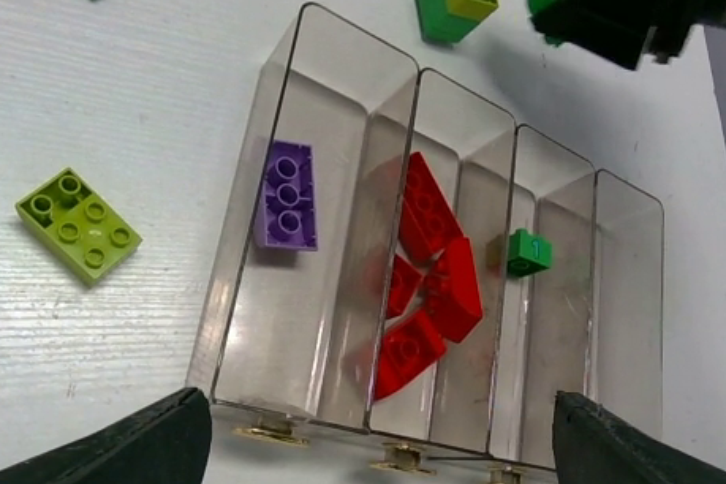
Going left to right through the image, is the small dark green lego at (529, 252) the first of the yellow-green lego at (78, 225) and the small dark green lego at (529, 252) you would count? no
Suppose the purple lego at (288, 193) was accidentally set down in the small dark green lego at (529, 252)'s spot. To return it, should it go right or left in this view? left
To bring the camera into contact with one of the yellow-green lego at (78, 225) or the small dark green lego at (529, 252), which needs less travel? the yellow-green lego
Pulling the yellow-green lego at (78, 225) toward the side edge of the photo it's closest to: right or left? left
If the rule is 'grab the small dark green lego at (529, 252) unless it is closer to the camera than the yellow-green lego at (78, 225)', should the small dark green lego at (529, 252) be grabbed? yes
